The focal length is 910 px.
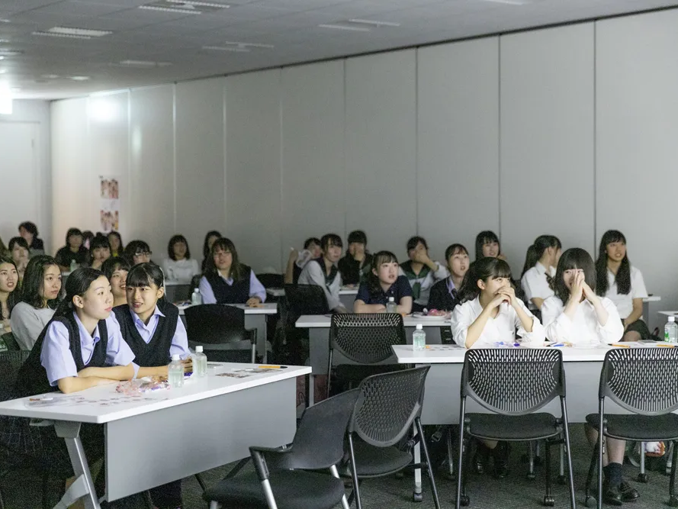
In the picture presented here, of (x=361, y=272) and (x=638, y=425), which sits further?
(x=361, y=272)

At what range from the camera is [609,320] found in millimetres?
5772

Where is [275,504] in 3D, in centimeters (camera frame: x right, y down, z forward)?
(-26, 101, 365)

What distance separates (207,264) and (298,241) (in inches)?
153

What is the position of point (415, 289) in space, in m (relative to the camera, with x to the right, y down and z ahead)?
(0.74, 0.34, 8.82)

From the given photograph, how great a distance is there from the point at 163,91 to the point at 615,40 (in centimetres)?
751

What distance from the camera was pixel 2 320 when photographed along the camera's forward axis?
6.64 meters

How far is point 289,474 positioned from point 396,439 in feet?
1.87

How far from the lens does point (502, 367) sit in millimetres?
4779

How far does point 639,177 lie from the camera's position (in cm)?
924

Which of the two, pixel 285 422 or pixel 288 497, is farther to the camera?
pixel 285 422

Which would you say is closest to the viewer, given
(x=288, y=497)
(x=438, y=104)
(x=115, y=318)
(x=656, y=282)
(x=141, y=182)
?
(x=288, y=497)

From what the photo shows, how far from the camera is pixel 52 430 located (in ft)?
14.7

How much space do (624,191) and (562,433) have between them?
4989mm

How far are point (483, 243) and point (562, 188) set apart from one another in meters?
1.08

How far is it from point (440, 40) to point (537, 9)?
1839 mm

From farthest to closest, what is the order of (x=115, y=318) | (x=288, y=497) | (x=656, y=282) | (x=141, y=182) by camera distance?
(x=141, y=182) > (x=656, y=282) > (x=115, y=318) > (x=288, y=497)

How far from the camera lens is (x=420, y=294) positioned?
28.7ft

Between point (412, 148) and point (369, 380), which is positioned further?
point (412, 148)

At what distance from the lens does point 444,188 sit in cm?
1085

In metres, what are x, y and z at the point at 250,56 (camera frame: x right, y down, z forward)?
(-1.14, -2.55, 11.70)

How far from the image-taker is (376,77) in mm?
11422

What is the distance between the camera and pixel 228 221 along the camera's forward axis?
1347 centimetres
